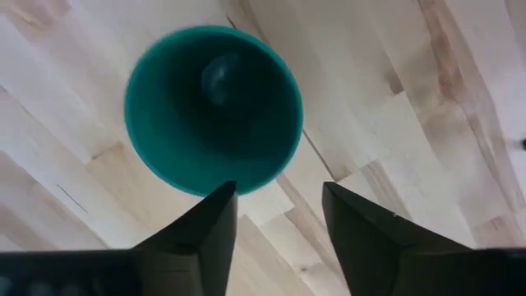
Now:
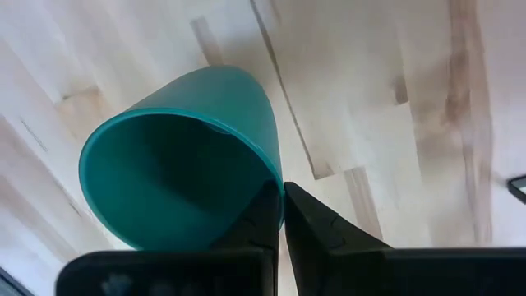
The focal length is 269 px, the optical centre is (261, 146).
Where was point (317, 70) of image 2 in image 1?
[313, 81]
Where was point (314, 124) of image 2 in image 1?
[322, 131]
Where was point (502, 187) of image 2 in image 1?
[519, 150]
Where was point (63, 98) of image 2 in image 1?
[93, 158]
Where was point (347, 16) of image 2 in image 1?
[327, 28]
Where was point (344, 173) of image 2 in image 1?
[361, 170]
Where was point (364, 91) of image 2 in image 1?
[360, 90]
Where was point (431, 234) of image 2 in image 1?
[464, 213]
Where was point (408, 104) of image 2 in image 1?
[404, 93]
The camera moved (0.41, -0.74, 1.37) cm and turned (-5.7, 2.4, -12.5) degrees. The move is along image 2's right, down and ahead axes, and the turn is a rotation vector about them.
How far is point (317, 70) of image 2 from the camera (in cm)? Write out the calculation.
Match in image 1: (313, 81)
Lens distortion: small
Without the rotation = (313, 81) rotated by (5.7, -2.4, 12.5) degrees = (319, 65)
Disparity in y = 65 - 70 = -5 px, too small to triangulate
Estimated depth ≈ 19.5 cm
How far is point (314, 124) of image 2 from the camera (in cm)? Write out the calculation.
Match in image 1: (322, 131)
Lens distortion: small
Without the rotation = (322, 131) rotated by (5.7, -2.4, 12.5) degrees = (315, 117)
Disparity in y = 117 - 124 = -7 px, too small to triangulate
Estimated depth ≈ 21.3 cm
